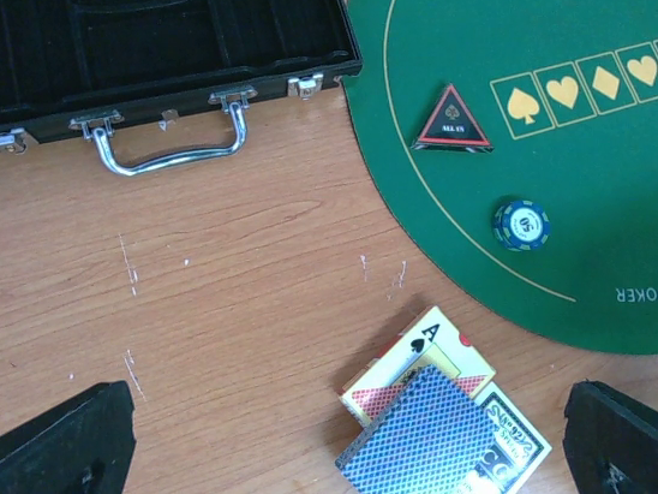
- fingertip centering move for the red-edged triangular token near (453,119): Right 8.4 cm / up 0.1 cm.
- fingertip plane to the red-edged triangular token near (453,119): 31.6 cm.
